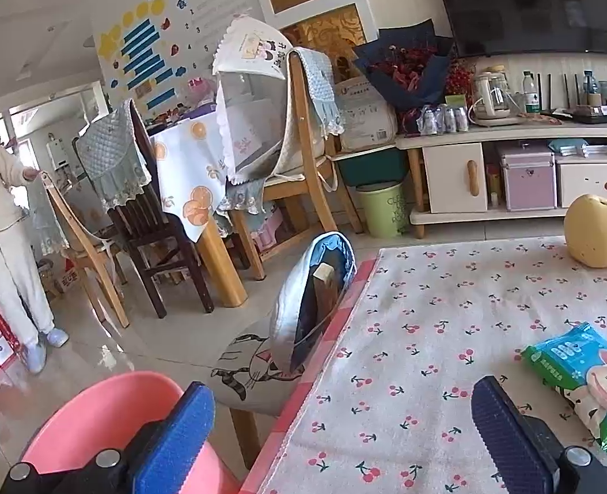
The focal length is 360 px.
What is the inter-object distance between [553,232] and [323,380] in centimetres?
131.1

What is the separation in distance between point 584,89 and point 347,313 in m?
1.61

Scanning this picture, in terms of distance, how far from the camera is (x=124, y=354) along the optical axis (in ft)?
4.77

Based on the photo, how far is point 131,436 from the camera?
0.966 ft

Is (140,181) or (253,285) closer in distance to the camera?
(140,181)

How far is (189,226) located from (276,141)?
46.0cm

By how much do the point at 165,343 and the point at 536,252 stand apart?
141.5cm

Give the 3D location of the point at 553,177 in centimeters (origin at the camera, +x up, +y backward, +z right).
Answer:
(29.4, -107.9, 93.3)

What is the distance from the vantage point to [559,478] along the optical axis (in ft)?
0.16

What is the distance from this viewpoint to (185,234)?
1.37 metres

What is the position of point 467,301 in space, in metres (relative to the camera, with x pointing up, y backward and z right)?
(-0.052, -0.319, 0.162)

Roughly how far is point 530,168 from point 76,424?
1453mm

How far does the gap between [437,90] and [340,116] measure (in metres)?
0.43

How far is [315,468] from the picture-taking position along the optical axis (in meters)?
0.20

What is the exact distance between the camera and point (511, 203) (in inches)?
47.39

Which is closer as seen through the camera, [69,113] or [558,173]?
[558,173]

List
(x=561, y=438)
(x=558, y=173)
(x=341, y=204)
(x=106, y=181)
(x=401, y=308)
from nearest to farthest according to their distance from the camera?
1. (x=561, y=438)
2. (x=401, y=308)
3. (x=558, y=173)
4. (x=106, y=181)
5. (x=341, y=204)

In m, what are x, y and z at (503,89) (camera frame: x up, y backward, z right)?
(0.693, -1.209, 0.811)

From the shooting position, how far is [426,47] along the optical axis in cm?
126.7

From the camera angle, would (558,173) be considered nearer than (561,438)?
No

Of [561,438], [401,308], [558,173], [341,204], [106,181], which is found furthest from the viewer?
[341,204]

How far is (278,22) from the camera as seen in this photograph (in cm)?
157.3

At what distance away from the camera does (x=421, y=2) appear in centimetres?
126.3
